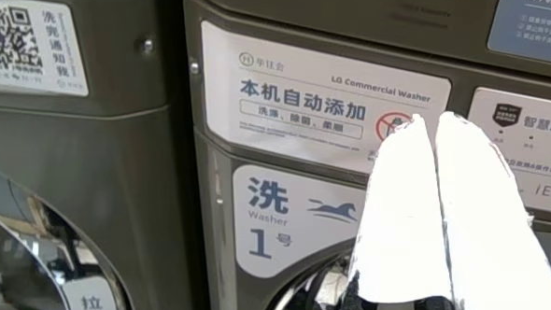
Query: Looking at this photo, is pixel 176,223 or pixel 394,38 farther from where the picture was taken?
A) pixel 394,38 B) pixel 176,223
Result: B)
Query: Depth reading at pixel 261,105?
A) 20.8 centimetres B) 31.6 centimetres C) 73.3 centimetres D) 48.2 centimetres
Result: D)
Query: How far does pixel 498,22 lie from the point of view of this shot?
A) 37.5 centimetres B) 110.3 centimetres C) 77.0 centimetres D) 53.8 centimetres
Result: A)
Query: Report the depth value at pixel 494,59.
A) 14.4 centimetres B) 23.8 centimetres C) 65.1 centimetres D) 39.4 centimetres
Result: D)
